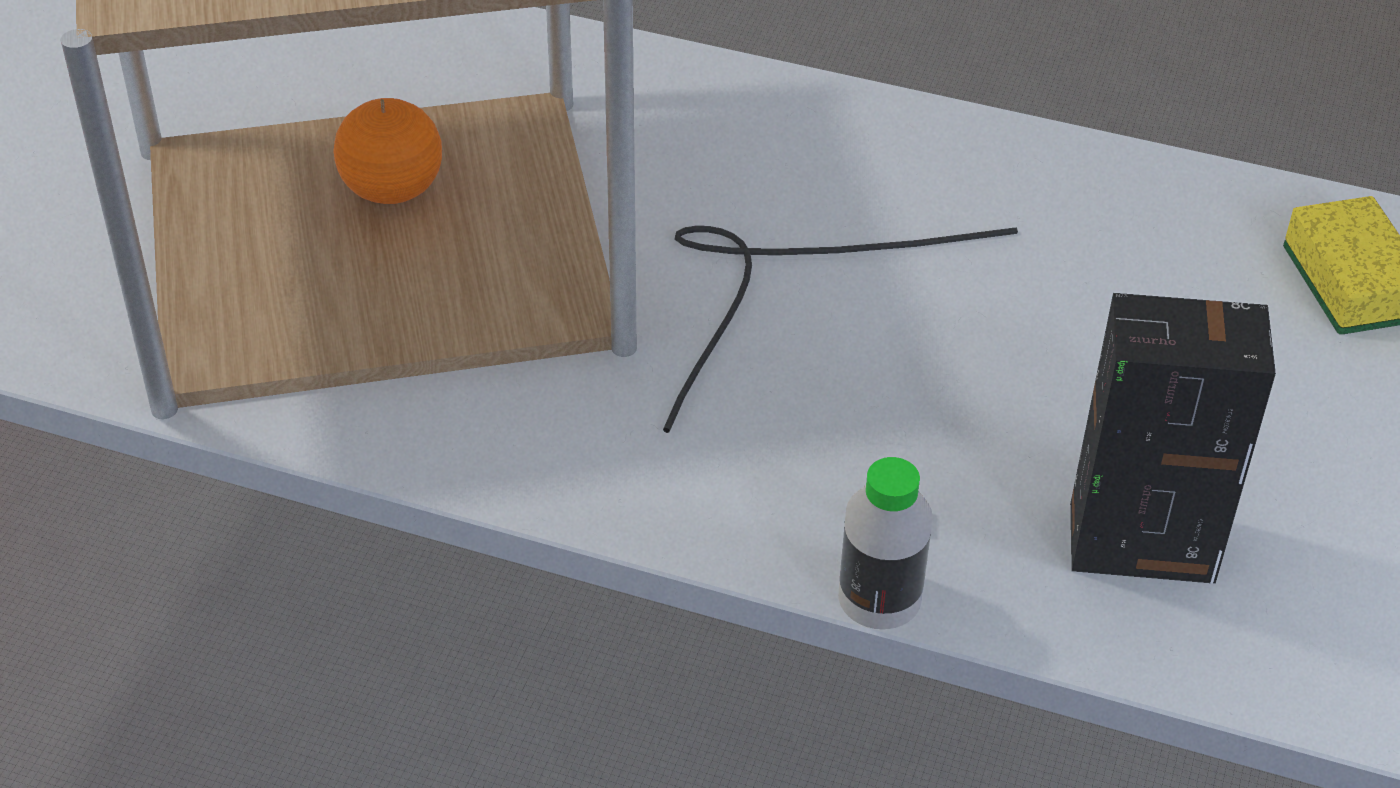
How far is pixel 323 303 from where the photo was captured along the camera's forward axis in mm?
1465

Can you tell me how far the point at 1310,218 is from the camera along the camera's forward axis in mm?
1501

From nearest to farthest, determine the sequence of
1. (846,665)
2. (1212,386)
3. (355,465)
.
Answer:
(1212,386)
(355,465)
(846,665)

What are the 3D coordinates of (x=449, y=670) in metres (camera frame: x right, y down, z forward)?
(-0.259, 0.286, 2.253)

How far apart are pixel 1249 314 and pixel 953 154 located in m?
0.420

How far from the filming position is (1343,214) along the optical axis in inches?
59.24

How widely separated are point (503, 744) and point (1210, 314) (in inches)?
45.40

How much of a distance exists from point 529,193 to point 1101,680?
54.6cm

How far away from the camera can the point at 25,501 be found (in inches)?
94.78

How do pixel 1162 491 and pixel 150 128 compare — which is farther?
pixel 150 128

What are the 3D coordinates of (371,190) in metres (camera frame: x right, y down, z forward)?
(-0.226, -0.140, 1.502)

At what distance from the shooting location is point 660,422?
141.0 cm

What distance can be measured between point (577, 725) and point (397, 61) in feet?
2.641

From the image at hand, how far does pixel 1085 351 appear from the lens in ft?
4.789

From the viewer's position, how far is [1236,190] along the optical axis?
1577 millimetres

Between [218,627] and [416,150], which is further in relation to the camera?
[218,627]

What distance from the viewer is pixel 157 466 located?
244.6 centimetres
